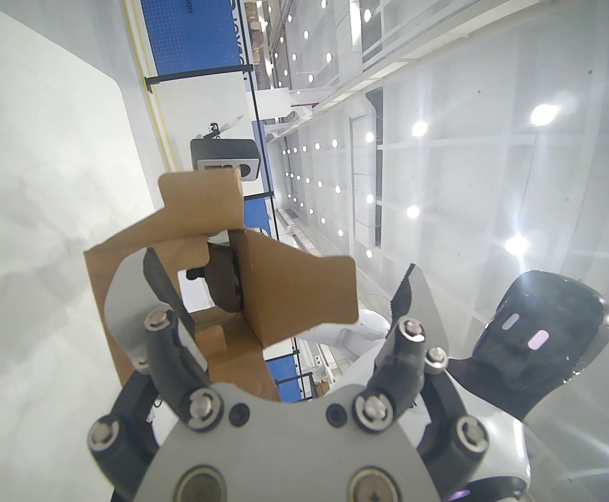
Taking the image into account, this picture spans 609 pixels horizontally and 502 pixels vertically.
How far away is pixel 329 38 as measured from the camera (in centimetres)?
501.9

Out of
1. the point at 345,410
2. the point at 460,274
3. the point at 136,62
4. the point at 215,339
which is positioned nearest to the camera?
the point at 345,410

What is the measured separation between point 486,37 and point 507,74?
0.630 meters

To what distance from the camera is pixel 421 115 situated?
153.57 inches

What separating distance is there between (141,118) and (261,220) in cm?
166.6

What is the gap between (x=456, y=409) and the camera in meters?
0.066

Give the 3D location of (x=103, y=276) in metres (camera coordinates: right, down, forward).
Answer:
(-0.091, 0.011, 0.107)

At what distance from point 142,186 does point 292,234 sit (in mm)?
6997

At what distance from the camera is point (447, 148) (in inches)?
143.77

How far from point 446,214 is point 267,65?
19.913 feet

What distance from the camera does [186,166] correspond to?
8.944 ft

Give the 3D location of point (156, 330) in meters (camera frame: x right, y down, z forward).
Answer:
(-0.042, 0.023, 0.069)

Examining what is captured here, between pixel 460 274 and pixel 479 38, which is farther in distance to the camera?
pixel 460 274

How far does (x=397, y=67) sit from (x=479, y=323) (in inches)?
185.46

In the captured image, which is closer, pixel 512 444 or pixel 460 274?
pixel 512 444

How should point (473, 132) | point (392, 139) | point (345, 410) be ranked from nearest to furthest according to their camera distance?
point (345, 410) < point (473, 132) < point (392, 139)

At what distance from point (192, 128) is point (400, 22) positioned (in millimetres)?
4012

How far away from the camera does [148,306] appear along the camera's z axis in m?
0.077

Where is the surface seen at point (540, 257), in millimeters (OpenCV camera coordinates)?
(3422, 29, 2883)

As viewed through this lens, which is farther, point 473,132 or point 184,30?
point 473,132

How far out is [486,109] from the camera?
302.5 centimetres

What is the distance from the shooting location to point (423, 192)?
13.862 ft

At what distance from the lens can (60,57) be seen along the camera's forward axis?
304 millimetres
